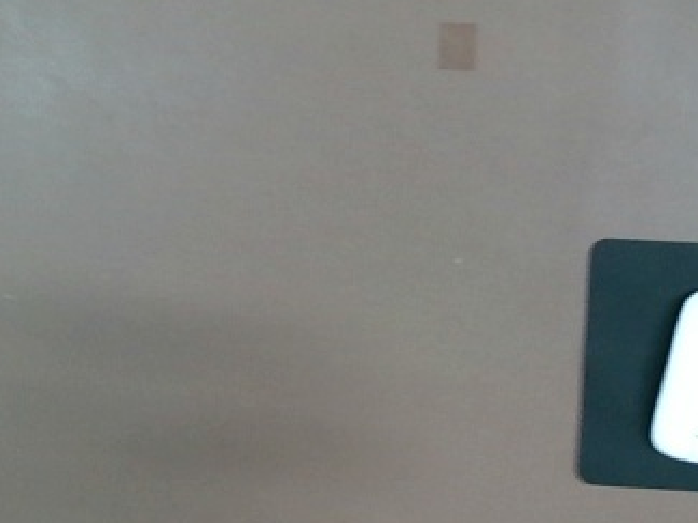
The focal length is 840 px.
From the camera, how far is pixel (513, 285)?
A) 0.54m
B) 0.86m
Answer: A) 0.54m
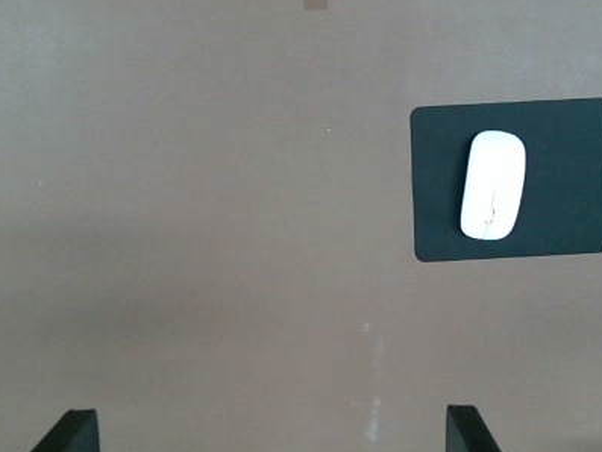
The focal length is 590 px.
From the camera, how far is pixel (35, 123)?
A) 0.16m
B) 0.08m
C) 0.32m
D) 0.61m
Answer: D) 0.61m
